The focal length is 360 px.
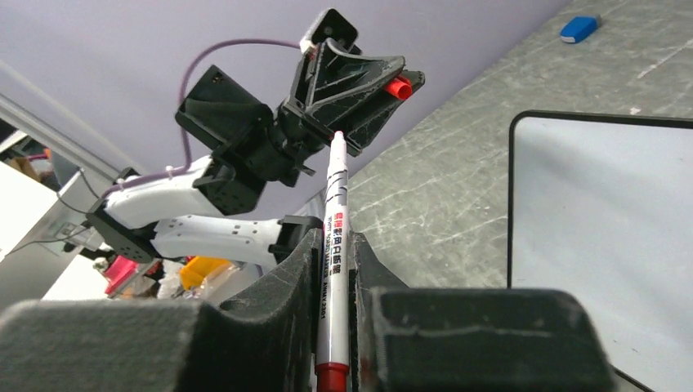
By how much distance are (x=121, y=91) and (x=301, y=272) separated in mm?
725

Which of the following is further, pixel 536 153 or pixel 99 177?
pixel 99 177

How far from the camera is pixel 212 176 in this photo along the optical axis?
15.05 inches

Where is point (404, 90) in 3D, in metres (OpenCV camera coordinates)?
(0.035, -0.071, 0.242)

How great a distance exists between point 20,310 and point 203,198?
401 mm

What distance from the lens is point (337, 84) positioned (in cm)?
27.8

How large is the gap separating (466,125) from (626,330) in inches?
17.73

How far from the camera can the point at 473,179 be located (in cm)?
56.3

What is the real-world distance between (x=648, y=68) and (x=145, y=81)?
814 millimetres

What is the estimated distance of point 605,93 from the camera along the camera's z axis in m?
0.51

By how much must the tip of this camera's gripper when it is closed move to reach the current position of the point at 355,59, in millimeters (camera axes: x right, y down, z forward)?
(8, -127, 133)

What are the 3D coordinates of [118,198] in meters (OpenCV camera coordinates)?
(-0.315, 0.005, 0.472)

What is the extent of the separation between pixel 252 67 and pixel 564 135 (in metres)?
0.56

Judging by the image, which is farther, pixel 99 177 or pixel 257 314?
pixel 99 177

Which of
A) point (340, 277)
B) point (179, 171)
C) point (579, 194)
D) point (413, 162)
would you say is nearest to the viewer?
point (340, 277)

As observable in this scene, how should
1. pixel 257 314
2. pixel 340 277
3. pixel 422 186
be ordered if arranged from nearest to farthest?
pixel 257 314 → pixel 340 277 → pixel 422 186

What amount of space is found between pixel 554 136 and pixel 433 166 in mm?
364

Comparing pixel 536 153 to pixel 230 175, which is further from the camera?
pixel 230 175

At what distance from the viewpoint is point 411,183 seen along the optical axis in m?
0.65

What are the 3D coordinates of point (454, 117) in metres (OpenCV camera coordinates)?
(0.200, -0.152, 0.695)

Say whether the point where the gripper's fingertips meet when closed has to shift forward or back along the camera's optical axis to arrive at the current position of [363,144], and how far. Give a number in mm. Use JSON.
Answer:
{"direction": "forward", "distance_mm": 145}

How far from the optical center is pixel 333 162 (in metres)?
0.17

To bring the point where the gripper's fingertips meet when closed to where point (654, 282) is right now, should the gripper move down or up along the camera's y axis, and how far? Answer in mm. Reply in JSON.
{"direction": "down", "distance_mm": 43}

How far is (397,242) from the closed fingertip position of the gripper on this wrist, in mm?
443

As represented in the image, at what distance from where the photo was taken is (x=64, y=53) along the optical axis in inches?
23.92

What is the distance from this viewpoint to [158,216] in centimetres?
47.4

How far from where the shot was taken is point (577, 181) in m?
0.28
